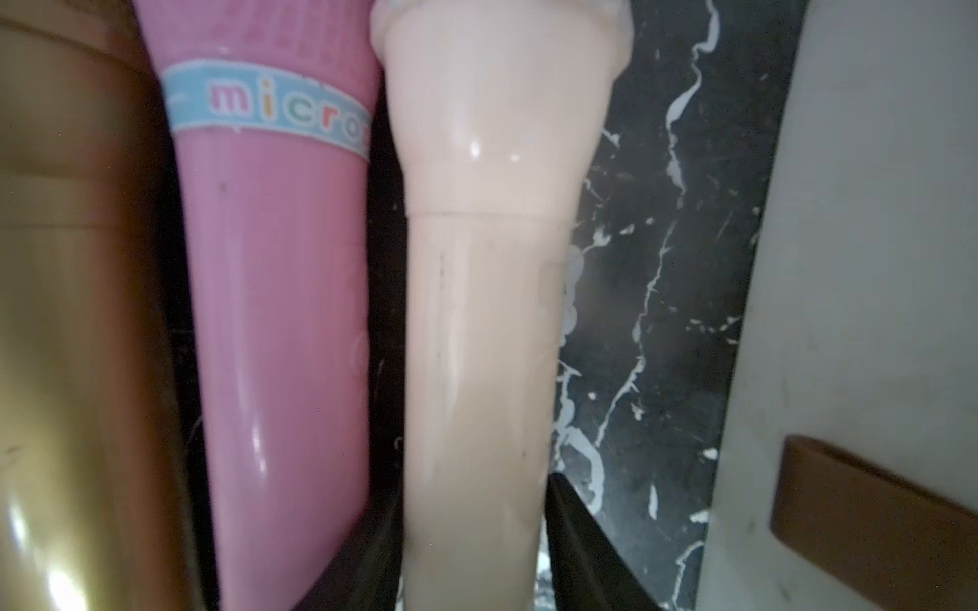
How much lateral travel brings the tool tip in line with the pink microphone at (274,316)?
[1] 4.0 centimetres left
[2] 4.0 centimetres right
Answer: [1]
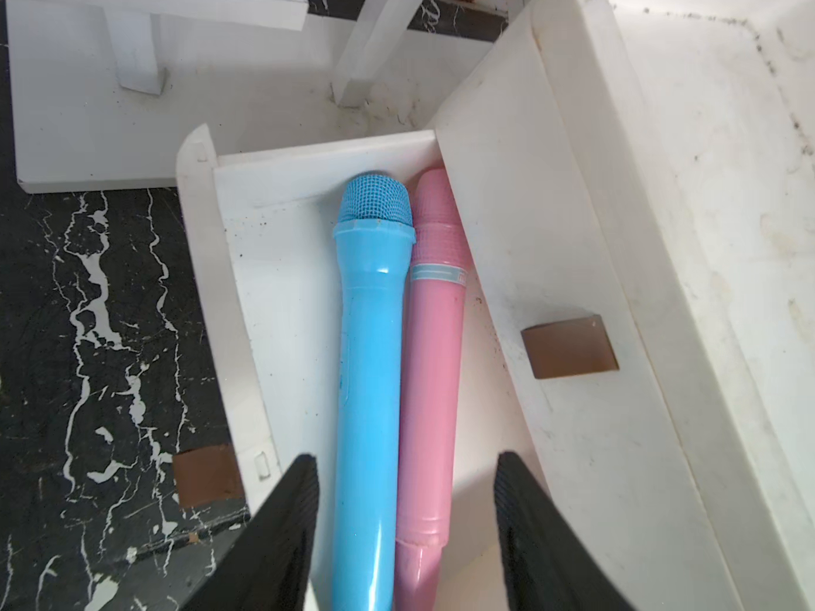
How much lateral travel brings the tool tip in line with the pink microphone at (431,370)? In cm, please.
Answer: 1.2 centimetres right
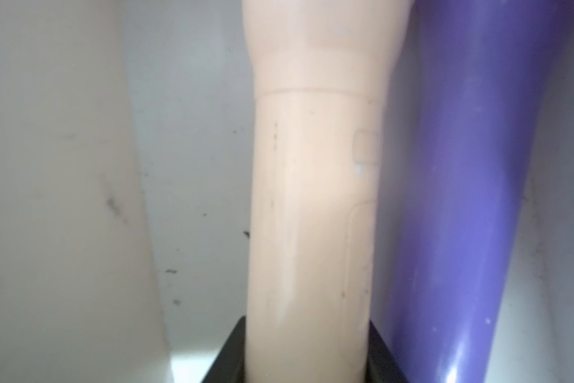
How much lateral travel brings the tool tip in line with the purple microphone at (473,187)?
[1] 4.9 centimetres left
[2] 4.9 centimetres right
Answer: [2]
